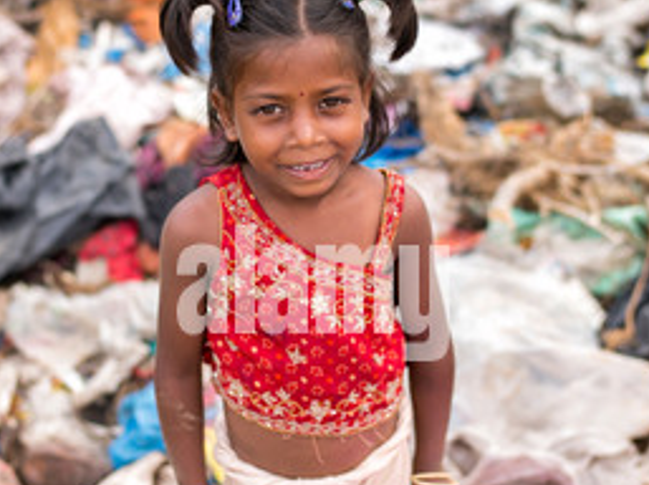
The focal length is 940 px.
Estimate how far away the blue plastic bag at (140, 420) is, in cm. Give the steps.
Edge pixels: (151, 381), (114, 469)
Actual size ≈ 27.8 cm
Apparent size = √((151 − 114)² + (469 − 381)²) = 95 px
Distance = focal length × actual size ÷ apparent size = 940 × 27.8 ÷ 95 = 275.1 cm
